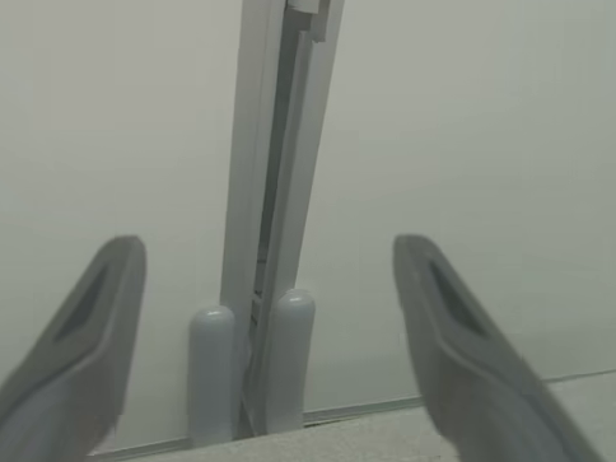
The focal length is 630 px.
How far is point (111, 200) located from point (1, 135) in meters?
0.083

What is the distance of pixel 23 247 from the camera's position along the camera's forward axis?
41.9 cm

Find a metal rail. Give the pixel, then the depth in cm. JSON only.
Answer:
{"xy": [279, 40], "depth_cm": 41.3}

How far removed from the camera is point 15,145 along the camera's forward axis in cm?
38.0

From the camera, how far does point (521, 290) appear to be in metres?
0.632

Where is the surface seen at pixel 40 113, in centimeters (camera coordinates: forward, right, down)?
(37.5, -16.6, -7.2)

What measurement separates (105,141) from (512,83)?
313 millimetres

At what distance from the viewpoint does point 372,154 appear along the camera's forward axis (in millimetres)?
488

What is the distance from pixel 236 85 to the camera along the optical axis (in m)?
0.415

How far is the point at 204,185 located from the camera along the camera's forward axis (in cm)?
44.7

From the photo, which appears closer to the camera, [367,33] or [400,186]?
[367,33]

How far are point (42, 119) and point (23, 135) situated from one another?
0.016m

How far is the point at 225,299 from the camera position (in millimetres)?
512

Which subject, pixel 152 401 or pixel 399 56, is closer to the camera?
pixel 399 56

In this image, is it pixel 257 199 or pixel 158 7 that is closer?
pixel 158 7

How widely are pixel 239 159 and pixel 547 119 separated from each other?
0.263 metres

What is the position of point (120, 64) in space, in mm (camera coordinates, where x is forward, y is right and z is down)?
(377, -117, -103)

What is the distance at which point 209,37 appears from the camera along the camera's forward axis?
390 millimetres
